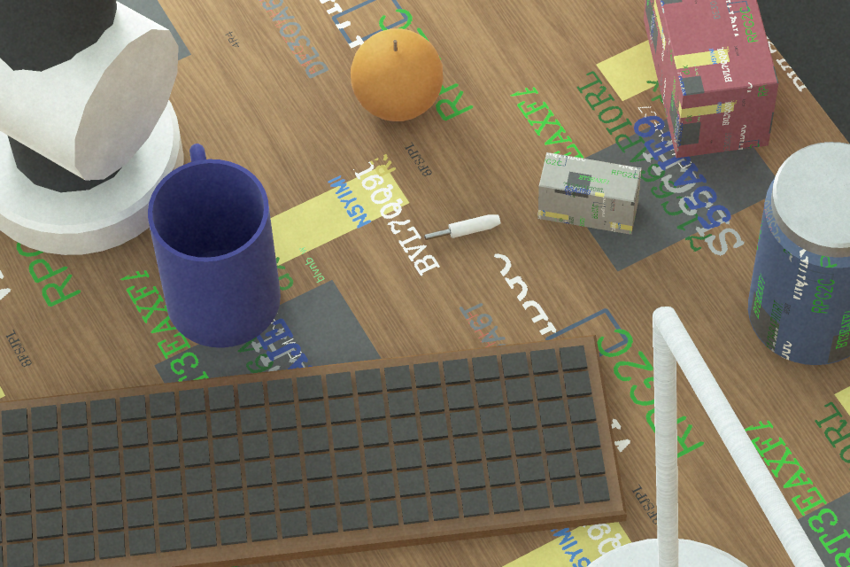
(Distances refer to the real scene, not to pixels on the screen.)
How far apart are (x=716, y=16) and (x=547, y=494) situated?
352mm

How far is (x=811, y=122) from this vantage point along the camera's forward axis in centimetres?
180.3

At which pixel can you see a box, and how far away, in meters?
(589, 193), 1.728 meters

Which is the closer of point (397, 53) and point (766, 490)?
point (766, 490)

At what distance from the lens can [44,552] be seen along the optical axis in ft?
5.350

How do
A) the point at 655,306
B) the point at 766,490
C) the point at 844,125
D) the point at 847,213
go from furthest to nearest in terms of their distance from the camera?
the point at 844,125 → the point at 655,306 → the point at 847,213 → the point at 766,490

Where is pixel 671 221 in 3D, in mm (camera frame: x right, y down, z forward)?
(166, -41, 1764)

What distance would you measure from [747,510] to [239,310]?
34.8 centimetres

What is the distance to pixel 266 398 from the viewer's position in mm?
1686

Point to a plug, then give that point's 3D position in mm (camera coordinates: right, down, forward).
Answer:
(467, 227), at (28, -38, 1755)

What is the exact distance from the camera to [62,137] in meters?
1.639

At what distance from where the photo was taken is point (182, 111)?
181.9cm

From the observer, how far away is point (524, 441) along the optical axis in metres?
1.663

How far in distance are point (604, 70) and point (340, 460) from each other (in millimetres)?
358

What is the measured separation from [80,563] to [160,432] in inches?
3.94

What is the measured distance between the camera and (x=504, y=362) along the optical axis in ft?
5.553

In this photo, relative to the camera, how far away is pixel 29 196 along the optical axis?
1744 millimetres

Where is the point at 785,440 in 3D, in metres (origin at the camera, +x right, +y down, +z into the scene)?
(0.231, 0.101, 1.679)

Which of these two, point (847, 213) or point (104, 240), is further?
point (104, 240)
